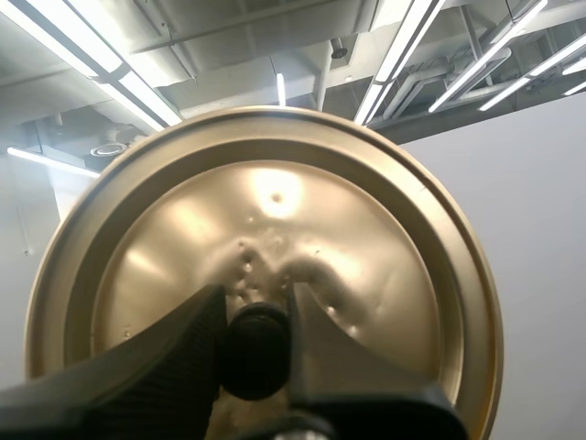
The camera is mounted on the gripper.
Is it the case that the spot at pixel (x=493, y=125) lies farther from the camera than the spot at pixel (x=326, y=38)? no
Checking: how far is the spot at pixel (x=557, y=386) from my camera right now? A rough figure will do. 0.5 metres
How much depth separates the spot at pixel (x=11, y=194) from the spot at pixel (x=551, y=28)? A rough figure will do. 1.1 metres
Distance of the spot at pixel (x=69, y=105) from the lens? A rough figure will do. 2.6 metres
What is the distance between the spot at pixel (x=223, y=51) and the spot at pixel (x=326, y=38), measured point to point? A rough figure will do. 0.7 metres
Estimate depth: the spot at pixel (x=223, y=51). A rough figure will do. 2.4 metres
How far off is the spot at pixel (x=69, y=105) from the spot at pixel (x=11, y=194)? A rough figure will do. 1.3 metres
